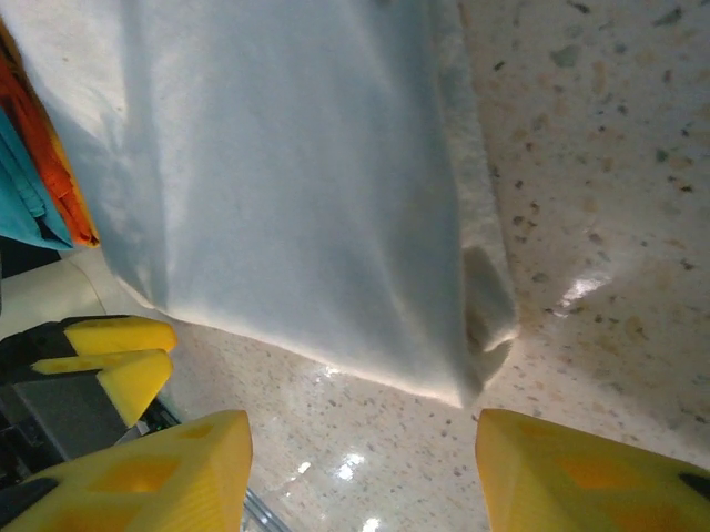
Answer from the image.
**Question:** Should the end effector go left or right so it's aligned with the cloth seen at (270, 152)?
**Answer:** From the hand's current position, the cloth seen at (270, 152) is to the left.

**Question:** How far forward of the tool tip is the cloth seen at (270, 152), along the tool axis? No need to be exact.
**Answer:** The fingertips would draw level with the cloth seen at (270, 152) after a forward move of 52 millimeters.

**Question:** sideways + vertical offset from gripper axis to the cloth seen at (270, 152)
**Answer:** To center the cloth seen at (270, 152) on the tool axis, the gripper moves 25 millimeters to the left and 49 millimeters up.

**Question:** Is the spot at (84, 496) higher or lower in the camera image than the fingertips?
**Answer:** In the camera image, the spot at (84, 496) appears lower than the fingertips.

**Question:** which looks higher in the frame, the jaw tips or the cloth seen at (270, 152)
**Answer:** The cloth seen at (270, 152) is higher in the frame.

